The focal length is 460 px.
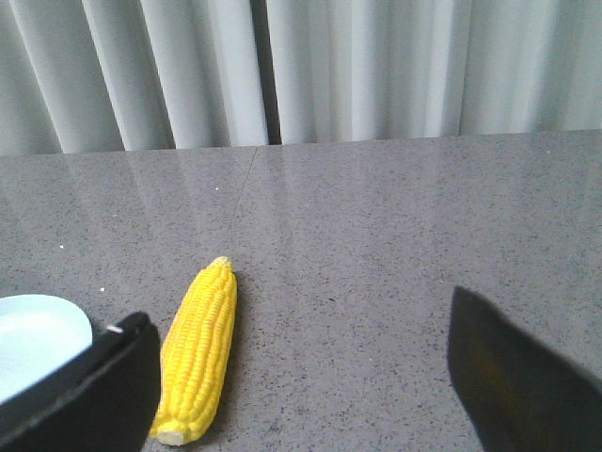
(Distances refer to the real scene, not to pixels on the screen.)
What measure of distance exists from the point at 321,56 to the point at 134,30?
0.276 metres

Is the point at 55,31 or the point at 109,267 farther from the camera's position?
the point at 55,31

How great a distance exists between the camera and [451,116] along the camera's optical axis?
0.710 meters

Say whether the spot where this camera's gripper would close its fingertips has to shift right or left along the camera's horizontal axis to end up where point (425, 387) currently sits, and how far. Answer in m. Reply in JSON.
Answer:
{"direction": "right", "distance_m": 0.091}

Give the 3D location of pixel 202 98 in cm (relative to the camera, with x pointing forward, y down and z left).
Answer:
(73.3, -18.4, 15.0)

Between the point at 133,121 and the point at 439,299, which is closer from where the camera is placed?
the point at 439,299

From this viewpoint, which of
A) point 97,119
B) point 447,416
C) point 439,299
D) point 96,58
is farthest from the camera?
point 97,119

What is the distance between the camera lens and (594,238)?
1.567 feet

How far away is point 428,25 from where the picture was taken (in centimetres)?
64.2

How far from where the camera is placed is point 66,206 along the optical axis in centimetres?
62.2

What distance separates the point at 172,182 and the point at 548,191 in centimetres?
48.9

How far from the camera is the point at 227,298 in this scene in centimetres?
39.1

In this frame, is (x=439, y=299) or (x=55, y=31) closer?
(x=439, y=299)

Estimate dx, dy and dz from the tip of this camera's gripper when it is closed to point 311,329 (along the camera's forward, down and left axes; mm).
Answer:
(286, 67, -9)

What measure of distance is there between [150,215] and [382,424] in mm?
387

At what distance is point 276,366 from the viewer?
1.218 ft

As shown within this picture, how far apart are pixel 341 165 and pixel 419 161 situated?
0.109 metres

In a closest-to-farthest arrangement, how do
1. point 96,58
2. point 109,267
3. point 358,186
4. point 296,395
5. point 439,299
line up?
point 296,395
point 439,299
point 109,267
point 358,186
point 96,58

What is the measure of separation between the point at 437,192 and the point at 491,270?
0.154 meters

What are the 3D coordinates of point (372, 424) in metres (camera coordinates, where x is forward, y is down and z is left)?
(0.323, 0.145, -0.051)

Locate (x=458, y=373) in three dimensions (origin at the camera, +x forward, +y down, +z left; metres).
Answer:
(0.112, 0.038, -0.039)

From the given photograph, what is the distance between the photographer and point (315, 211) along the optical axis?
22.21 inches

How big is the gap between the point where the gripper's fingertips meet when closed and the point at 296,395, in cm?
25.3

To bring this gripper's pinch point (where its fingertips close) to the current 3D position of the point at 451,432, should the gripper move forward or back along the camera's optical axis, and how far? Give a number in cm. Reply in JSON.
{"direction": "forward", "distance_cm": 19.7}

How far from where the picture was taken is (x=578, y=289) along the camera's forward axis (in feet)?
1.371

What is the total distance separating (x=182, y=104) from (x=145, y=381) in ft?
2.201

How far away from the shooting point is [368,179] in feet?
2.043
